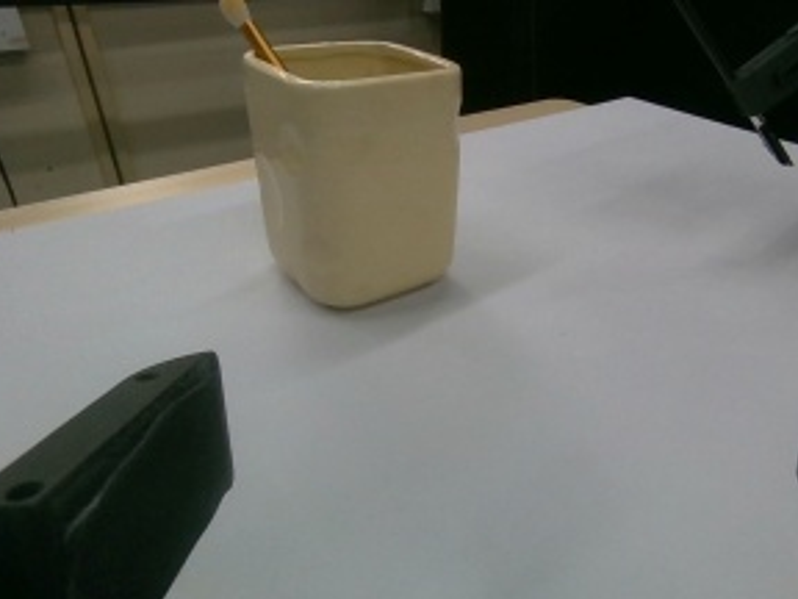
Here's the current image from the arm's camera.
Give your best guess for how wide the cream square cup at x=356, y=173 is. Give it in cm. Around 9.6 centimeters.
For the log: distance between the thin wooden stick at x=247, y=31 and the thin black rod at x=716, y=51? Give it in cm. Around 24.6 centimeters.
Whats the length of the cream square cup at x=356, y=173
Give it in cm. Around 13.8 centimeters.
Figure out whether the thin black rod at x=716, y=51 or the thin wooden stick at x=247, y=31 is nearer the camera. The thin wooden stick.
